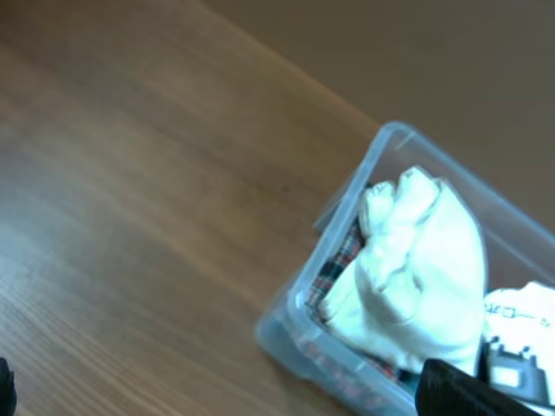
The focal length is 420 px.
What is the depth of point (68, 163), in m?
0.47
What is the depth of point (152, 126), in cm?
52.0
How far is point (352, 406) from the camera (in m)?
0.43
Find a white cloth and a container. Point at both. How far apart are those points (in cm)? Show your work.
White cloth: at (402, 306), depth ≈ 34.3 cm
Container: at (528, 256), depth ≈ 47.6 cm
Difference across the image ≈ 20.8 cm
Depth difference = 47.6 - 34.3 = 13.3 cm
Total distance = √(difference across the image² + depth difference²) = √(20.8² + 13.3²) = 24.7 cm
